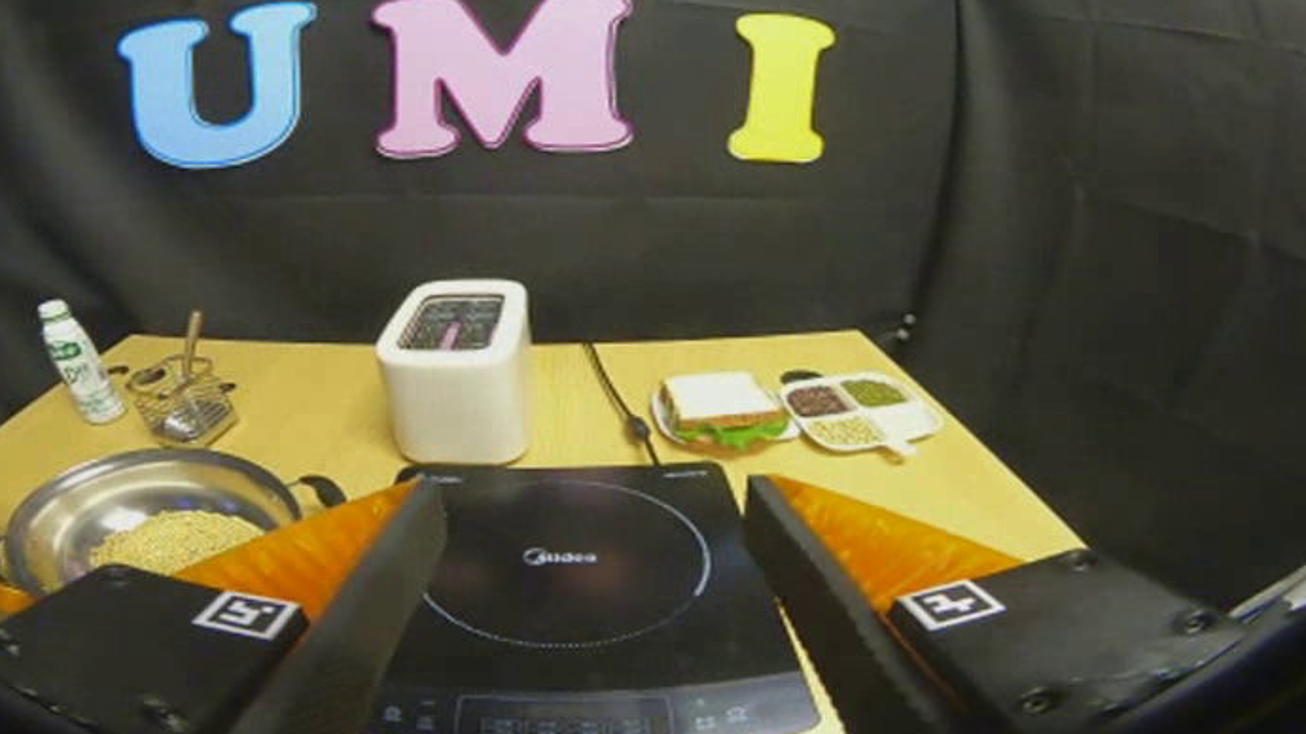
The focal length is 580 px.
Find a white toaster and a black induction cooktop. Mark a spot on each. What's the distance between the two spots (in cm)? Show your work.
White toaster: at (453, 345), depth ≈ 50.3 cm
Black induction cooktop: at (595, 642), depth ≈ 27.3 cm
Gap in the image plane ≈ 21.7 cm
Depth gap = 50.3 - 27.3 = 23.0 cm
Distance = sqrt(gap in the image plane^2 + depth gap^2) = sqrt(21.7^2 + 23.0^2) = 31.6 cm
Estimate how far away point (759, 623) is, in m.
0.282
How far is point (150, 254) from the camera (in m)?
0.791
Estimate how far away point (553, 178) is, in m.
0.811
